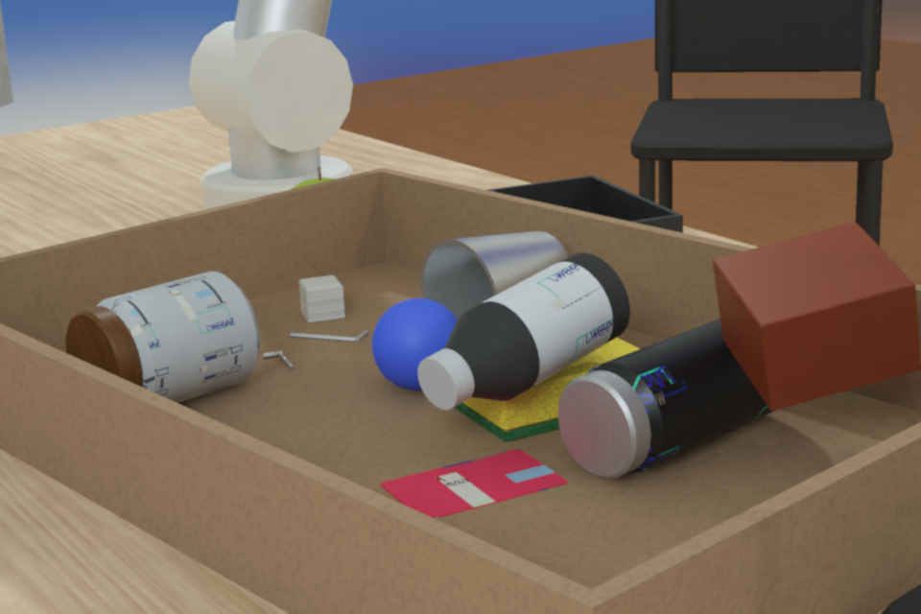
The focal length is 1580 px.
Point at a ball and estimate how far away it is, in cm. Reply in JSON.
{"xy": [410, 339], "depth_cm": 94.2}
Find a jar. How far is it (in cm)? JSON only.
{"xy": [656, 403], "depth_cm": 81.5}
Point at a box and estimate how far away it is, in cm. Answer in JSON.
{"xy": [817, 315], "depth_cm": 77.8}
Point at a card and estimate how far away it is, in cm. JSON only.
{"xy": [473, 484], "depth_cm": 83.7}
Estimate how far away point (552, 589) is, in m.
0.575
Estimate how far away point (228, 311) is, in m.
0.956
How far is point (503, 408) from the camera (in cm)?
88.4
